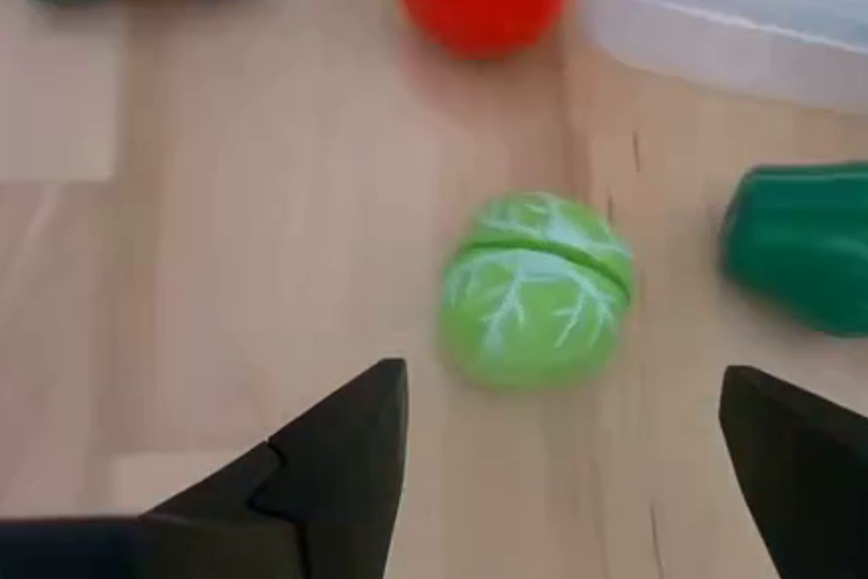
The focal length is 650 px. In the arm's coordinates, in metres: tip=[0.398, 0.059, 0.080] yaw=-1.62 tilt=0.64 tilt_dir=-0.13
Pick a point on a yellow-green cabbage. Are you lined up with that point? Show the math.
Yellow-green cabbage: at (535, 290)
Going straight down, the gripper lands at: (520, 425)
Offset right in the image ≈ 0.000 m
Offset up in the image ≈ 0.028 m
Image right, in the arm's axes = (cos(yaw), sin(yaw)) = (cos(-1.62), sin(-1.62)) = (-0.049, -0.999)
Image up, in the arm's axes = (-sin(yaw), cos(yaw)) = (0.999, -0.049)
Move = offset right * image right + offset up * image up = 0.000 * (-0.049, -0.999) + 0.028 * (0.999, -0.049) = (0.028, -0.001) m
Target = tip + move = (0.398, 0.059) + (0.028, -0.001) = (0.426, 0.058) m
Length of the move = sqrt(0.028^2 + (-0.001)^2) = 0.028 m
Lined up (within 0.02 m)? 0.028 >= 0.02, so no
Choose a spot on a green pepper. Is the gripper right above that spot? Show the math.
Green pepper: at (833, 244)
Going straight down, the gripper lands at: (520, 425)
Offset right in the image ≈ 0.078 m
Offset up in the image ≈ 0.044 m
Image right, in the arm's axes = (cos(yaw), sin(yaw)) = (cos(-1.62), sin(-1.62)) = (-0.049, -0.999)
Image up, in the arm's axes = (-sin(yaw), cos(yaw)) = (0.999, -0.049)
Move = offset right * image right + offset up * image up = 0.078 * (-0.049, -0.999) + 0.044 * (0.999, -0.049) = (0.040, -0.080) m
Target = tip + move = (0.398, 0.059) + (0.040, -0.080) = (0.438, -0.021) m
Length of the move = sqrt(0.040^2 + (-0.080)^2) = 0.089 m
Lined up (within 0.02 m)? 0.089 >= 0.02, so no
